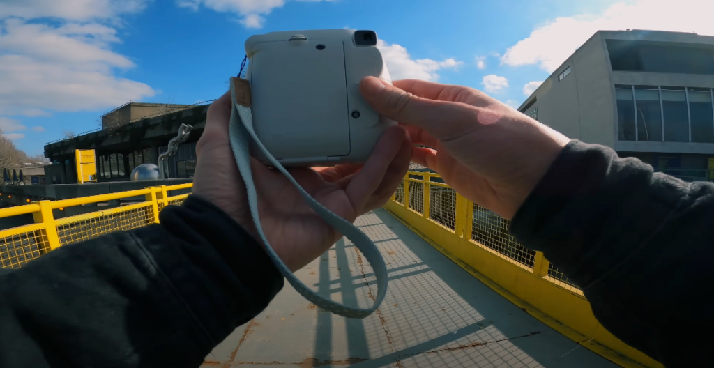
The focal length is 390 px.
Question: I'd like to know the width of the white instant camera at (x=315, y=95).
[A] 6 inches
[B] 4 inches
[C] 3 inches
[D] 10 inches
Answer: B

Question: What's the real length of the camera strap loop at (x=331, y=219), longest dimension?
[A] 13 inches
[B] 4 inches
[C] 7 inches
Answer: C

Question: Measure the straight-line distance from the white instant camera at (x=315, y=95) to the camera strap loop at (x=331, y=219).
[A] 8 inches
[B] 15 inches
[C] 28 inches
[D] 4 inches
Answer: D

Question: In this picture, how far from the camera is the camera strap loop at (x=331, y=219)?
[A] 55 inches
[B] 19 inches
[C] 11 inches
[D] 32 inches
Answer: C

